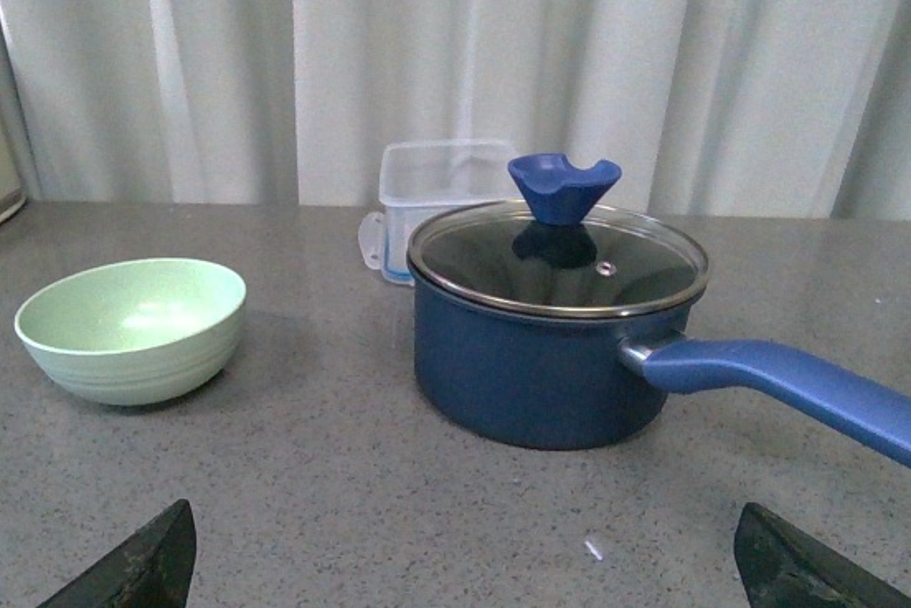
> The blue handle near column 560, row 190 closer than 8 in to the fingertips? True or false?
false
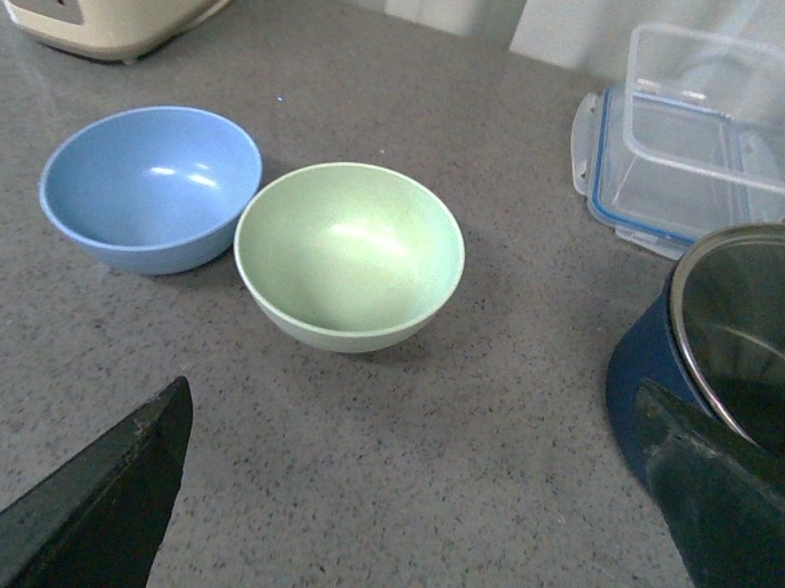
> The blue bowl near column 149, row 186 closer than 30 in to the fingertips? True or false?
true
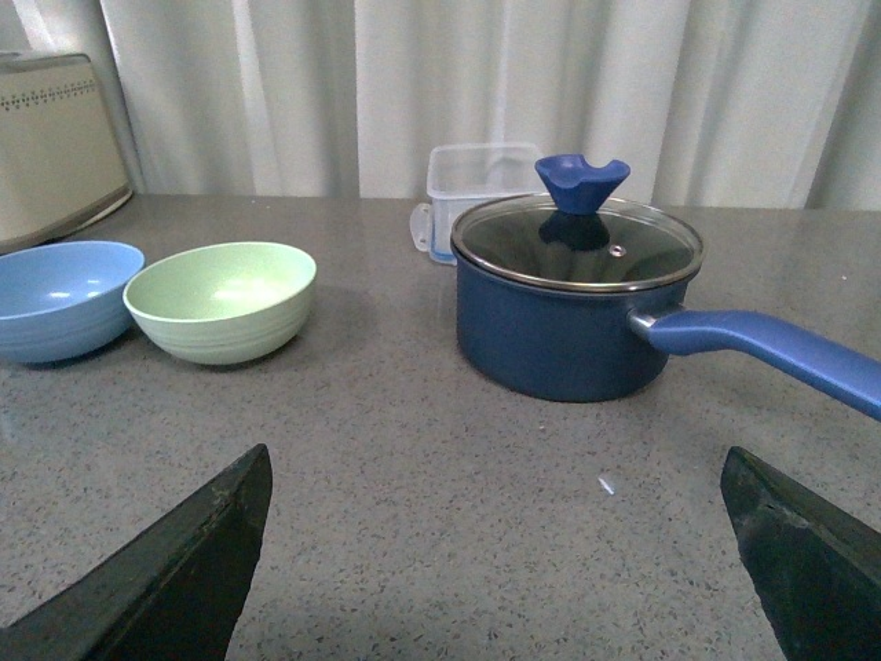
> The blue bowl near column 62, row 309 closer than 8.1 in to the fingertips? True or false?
false
